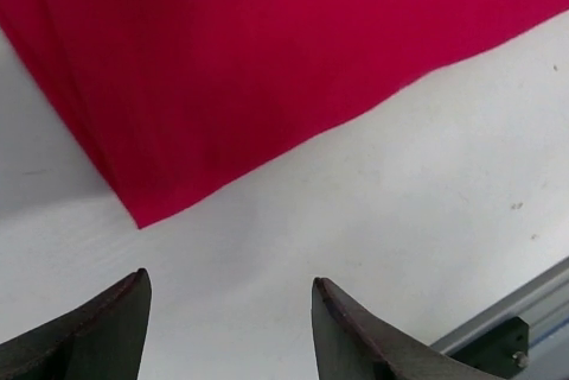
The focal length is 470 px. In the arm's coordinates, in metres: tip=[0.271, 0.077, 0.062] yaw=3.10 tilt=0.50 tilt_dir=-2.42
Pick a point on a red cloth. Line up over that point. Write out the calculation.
Red cloth: at (191, 61)
Where the gripper would land: (186, 209)
Offset right in the picture: about 0.005 m
Offset up in the picture: about 0.059 m
Picture right, in the arm's axes = (cos(yaw), sin(yaw)) = (cos(3.10), sin(3.10)) = (-0.999, 0.042)
Picture up, in the arm's axes = (-sin(yaw), cos(yaw)) = (-0.042, -0.999)
Move = offset right * picture right + offset up * picture up = 0.005 * (-0.999, 0.042) + 0.059 * (-0.042, -0.999) = (-0.007, -0.059) m
New position = tip + move = (0.271, 0.077) + (-0.007, -0.059) = (0.264, 0.018) m
Length of the move = sqrt((-0.007)^2 + (-0.059)^2) = 0.059 m
Lined up before moving (within 0.02 m)? 0.059 >= 0.02, so no
